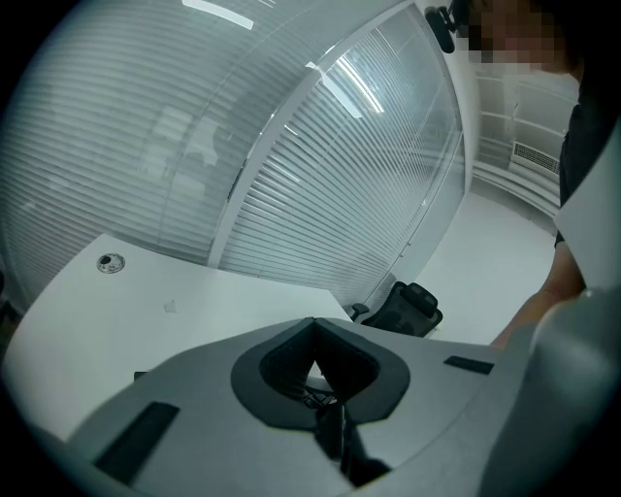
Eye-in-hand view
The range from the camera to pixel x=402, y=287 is 111.9 centimeters.
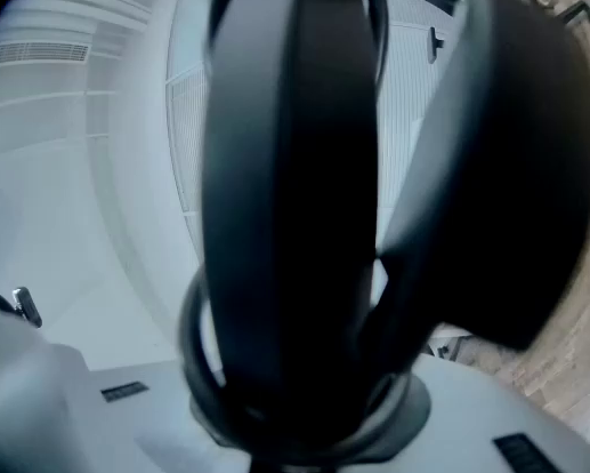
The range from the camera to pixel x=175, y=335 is 217.4 centimeters.
